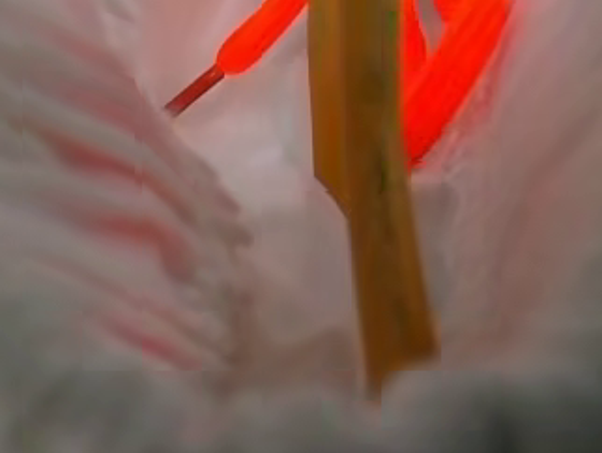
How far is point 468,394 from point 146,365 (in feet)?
0.109

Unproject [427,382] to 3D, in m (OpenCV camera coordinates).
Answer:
(0.012, 0.015, 0.072)

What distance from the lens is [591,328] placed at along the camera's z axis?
0.079 m

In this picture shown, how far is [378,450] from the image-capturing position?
0.210 feet

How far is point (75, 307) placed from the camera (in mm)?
83

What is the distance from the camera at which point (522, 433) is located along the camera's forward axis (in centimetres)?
8.4

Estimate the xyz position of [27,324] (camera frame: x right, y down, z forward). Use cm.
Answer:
(-2.7, 1.0, 7.1)

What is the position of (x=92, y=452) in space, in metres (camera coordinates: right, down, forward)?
(-0.017, 0.019, 0.059)

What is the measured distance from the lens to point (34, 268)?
0.090m

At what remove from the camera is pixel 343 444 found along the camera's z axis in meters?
0.060

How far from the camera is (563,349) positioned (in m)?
0.081

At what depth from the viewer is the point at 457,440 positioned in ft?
0.243

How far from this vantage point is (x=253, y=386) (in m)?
0.086

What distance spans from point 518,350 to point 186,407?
39 millimetres

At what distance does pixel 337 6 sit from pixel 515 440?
51 millimetres
